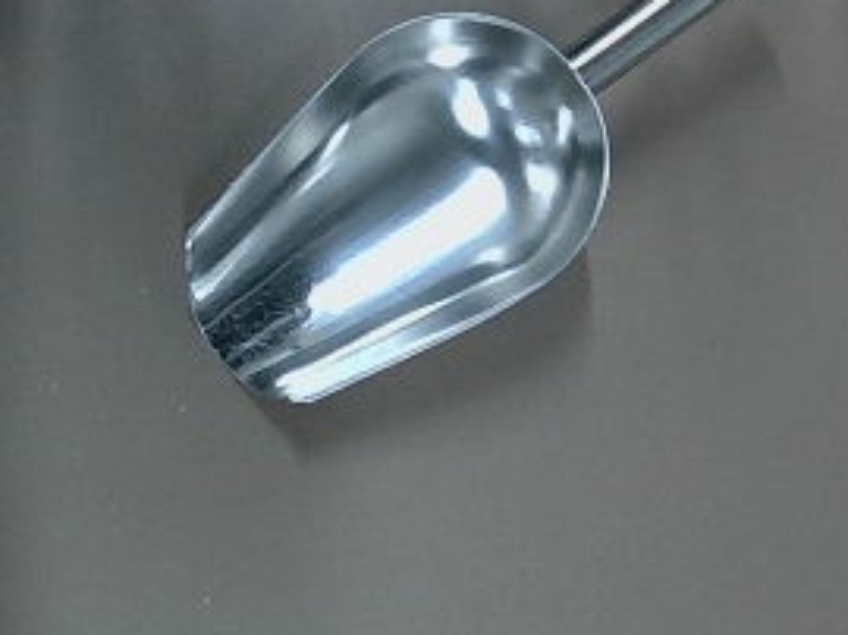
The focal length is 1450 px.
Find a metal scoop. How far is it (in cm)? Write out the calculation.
Pixel: (403, 205)
Edge pixels: (403, 23), (598, 218)
Apparent size = √((598 − 403)² + (218 − 23)²) = 276 px
Actual size ≈ 9.1 cm
Depth = focal length × actual size ÷ apparent size = 1450 × 9.1 ÷ 276 = 47.8 cm
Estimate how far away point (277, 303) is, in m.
0.480
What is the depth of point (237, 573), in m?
0.479
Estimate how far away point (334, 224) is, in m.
0.479
